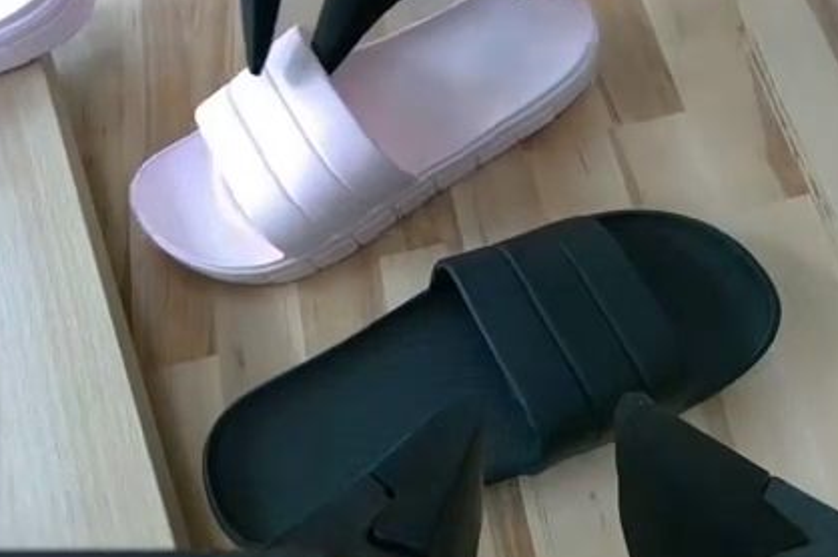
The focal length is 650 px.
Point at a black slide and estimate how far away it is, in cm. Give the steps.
Pixel: (612, 305)
Opposite edges: (206, 460), (765, 274)
Span in pixels = √((765 − 206)² + (460 − 274)²) = 589 px
Real span ≈ 25.6 cm
Distance = focal length × real span ÷ span in pixels = 650 × 25.6 ÷ 589 = 28.3 cm
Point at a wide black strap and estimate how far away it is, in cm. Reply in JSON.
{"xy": [568, 315], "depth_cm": 25.4}
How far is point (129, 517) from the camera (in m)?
0.26
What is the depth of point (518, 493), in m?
0.29
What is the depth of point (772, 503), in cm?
6.8
